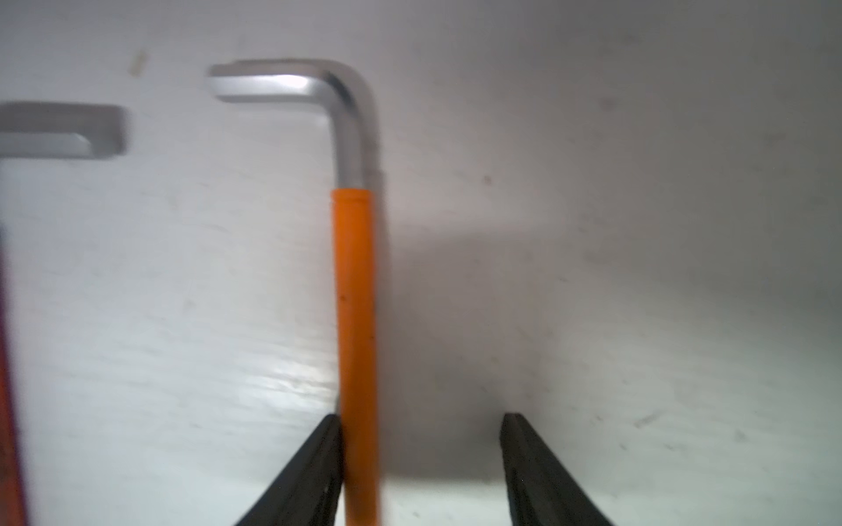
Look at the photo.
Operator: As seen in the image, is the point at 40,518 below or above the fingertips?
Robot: below
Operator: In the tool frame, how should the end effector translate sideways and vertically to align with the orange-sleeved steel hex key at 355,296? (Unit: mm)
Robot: left by 18 and up by 44
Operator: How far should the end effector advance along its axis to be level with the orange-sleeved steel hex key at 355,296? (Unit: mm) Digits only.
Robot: 5
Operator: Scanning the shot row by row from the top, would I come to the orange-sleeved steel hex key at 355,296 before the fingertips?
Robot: yes
